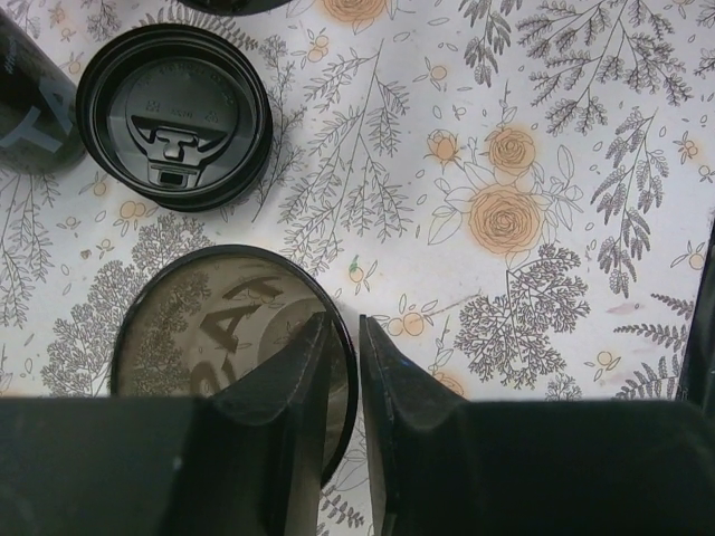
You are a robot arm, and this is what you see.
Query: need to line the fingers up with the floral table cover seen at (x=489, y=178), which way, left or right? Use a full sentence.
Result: In the photo, the floral table cover seen at (x=489, y=178) is found to the right of the gripper.
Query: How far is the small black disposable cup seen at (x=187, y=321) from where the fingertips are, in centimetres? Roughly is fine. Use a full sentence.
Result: The distance separating the small black disposable cup seen at (x=187, y=321) from the fingertips is 5 centimetres.
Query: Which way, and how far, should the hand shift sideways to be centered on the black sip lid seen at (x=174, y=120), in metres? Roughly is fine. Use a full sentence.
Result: The lateral move that lines the hand up with the black sip lid seen at (x=174, y=120) is 0.09 metres to the left.
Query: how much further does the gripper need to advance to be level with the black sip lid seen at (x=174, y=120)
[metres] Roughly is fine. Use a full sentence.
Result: Along the gripper's pointing direction, the black sip lid seen at (x=174, y=120) lies ahead of the fingertips by 0.13 metres.
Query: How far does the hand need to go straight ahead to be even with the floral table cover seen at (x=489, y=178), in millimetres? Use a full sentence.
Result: In the pointing direction, the distance still to close between the jaws and the floral table cover seen at (x=489, y=178) is 121 millimetres.
